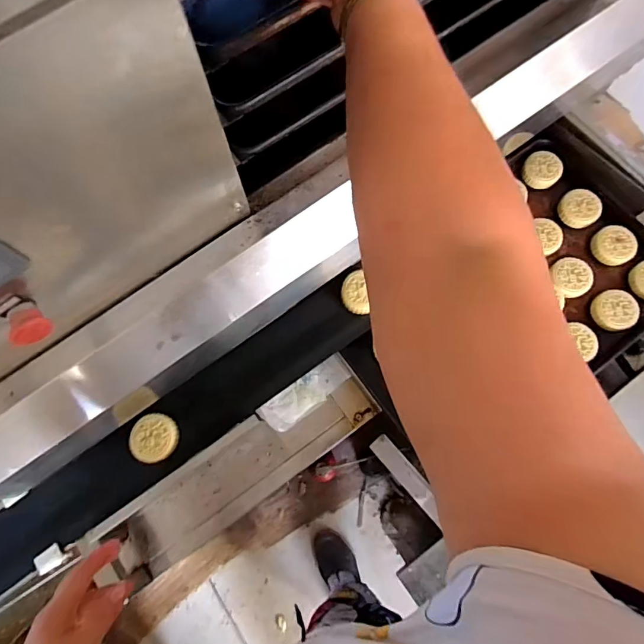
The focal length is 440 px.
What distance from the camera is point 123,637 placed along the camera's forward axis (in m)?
1.24

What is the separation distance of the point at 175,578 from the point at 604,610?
4.599ft

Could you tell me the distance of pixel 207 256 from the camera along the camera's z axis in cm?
54.4

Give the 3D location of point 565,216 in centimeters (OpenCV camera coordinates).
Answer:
(46.6, -20.4, 86.1)

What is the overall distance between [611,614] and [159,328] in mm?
494

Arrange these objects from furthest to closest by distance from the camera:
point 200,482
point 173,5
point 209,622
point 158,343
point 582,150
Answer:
1. point 209,622
2. point 582,150
3. point 200,482
4. point 158,343
5. point 173,5

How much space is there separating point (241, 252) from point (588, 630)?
477mm

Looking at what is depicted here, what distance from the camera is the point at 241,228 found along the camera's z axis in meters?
0.55

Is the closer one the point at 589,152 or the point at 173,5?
the point at 173,5

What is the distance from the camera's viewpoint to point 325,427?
0.81m

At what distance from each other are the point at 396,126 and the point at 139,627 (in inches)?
58.48

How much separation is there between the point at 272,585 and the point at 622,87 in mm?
2132

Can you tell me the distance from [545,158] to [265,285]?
645 mm

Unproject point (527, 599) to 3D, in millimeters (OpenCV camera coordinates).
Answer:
(82, 111, 183)

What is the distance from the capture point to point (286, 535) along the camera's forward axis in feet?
4.39

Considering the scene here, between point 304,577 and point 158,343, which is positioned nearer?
point 158,343

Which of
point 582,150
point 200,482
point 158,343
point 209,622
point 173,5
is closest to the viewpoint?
point 173,5

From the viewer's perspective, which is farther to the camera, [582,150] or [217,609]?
[217,609]

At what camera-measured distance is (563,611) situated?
17.4cm

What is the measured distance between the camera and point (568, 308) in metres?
0.82

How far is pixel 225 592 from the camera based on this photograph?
1299 millimetres

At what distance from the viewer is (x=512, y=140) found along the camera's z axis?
806mm

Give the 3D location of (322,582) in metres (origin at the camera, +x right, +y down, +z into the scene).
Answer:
(-0.002, 0.731, 1.264)
